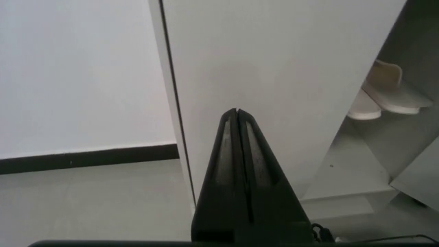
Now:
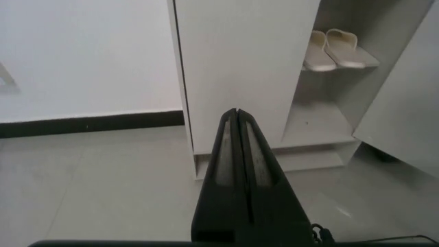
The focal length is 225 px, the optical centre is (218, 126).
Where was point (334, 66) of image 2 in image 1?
[379, 113]
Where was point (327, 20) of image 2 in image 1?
hidden
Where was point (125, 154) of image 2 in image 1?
[114, 197]
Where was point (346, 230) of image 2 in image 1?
out of view
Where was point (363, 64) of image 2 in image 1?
[416, 110]
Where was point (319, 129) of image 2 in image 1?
[348, 175]
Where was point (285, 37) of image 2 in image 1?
[327, 90]
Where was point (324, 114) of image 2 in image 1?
[351, 153]
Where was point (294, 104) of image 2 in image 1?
hidden
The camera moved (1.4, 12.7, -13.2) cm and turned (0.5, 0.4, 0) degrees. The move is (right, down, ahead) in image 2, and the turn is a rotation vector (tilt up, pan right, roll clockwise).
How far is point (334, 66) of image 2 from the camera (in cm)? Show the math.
Same point in image 1: (379, 113)
Lens distortion: small
Corrected for the turn = (379, 113) rotated by (-0.5, -0.4, 0) degrees = (377, 115)
Disparity in y = 115 − 66 = 49 px
Pixels from centre = 115 − 126 = -11 px
Depth = (focal length × move down − pixels from centre × move ahead) / disparity = (225 × 12.7 − (-11) × (-13.2)) / 49 = (2857.5 − 145.2) / 49 = 2712.3 / 49 = 55.4 cm
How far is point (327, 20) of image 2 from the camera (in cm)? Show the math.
Same point in image 1: hidden, so can't triangulate
Estimated depth ≈ 72.2 cm
